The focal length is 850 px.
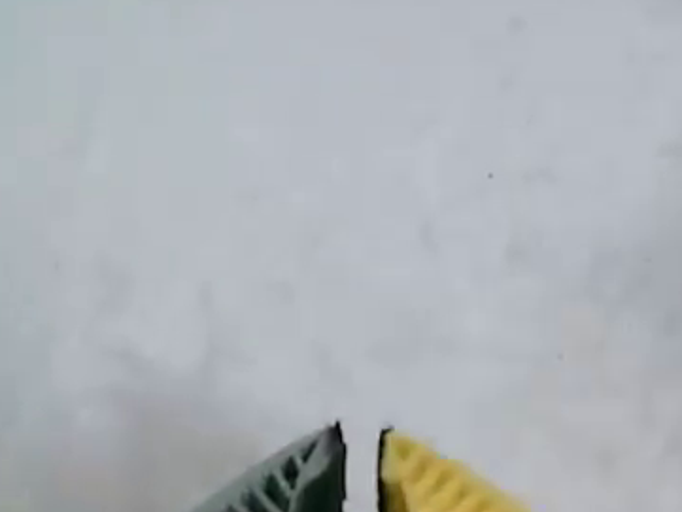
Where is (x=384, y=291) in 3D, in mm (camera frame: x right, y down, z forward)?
(10, 8, 190)

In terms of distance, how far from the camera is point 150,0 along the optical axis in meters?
0.24

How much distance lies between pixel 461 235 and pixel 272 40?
0.08 meters

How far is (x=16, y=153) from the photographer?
0.710 feet

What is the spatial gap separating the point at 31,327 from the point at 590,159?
13.4 cm

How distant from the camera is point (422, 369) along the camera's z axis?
7.09 inches

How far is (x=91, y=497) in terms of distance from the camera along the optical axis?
0.567 feet

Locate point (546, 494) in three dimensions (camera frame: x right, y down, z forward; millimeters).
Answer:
(41, 47, 165)

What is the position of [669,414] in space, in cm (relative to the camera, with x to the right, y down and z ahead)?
(6.8, 3.3, 17.0)

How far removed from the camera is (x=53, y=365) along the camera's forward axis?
0.615ft

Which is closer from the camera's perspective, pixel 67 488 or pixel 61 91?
pixel 67 488

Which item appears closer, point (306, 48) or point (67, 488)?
point (67, 488)

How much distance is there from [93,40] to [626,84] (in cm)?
13.9

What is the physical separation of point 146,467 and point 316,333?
44 mm

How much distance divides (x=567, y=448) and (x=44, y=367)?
0.11 metres

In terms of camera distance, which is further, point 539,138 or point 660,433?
point 539,138

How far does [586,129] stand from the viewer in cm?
20.8

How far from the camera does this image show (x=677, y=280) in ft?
0.61

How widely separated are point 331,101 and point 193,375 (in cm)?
7.9

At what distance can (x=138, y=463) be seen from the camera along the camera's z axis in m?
0.17

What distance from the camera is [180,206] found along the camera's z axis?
20.5cm
